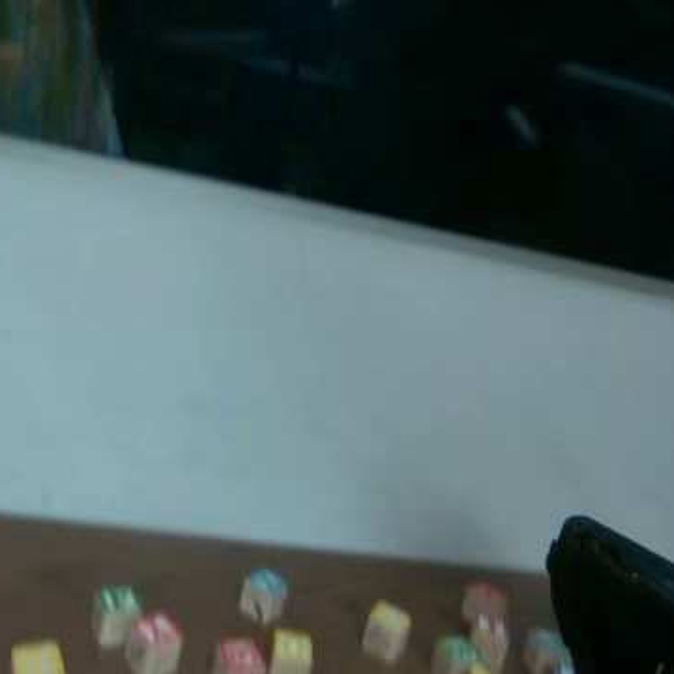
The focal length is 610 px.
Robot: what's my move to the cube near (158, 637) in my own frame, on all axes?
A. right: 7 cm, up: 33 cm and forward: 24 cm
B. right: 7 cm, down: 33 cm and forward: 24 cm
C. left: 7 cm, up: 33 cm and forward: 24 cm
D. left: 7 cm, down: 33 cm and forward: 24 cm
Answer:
D
